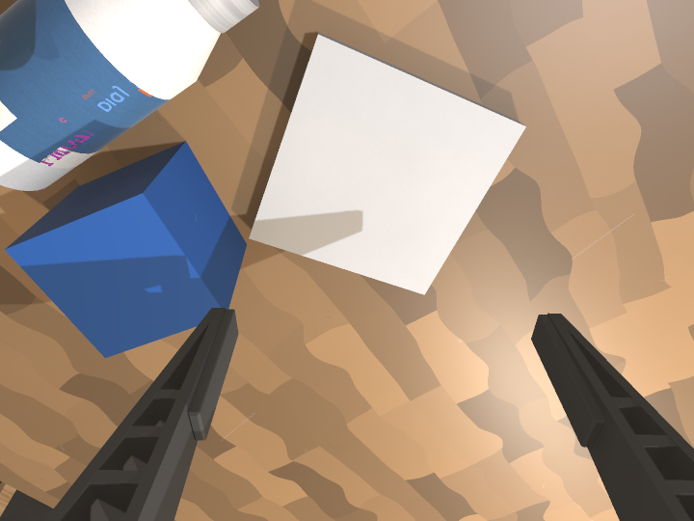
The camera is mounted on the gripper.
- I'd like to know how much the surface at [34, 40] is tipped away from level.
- about 24°
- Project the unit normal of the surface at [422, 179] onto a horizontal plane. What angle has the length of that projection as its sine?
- about 0°
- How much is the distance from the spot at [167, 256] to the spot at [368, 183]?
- about 3.1 inches
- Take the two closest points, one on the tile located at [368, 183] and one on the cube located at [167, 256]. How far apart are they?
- about 0.2 inches
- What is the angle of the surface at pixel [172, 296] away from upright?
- about 90°
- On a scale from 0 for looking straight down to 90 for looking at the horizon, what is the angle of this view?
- about 32°
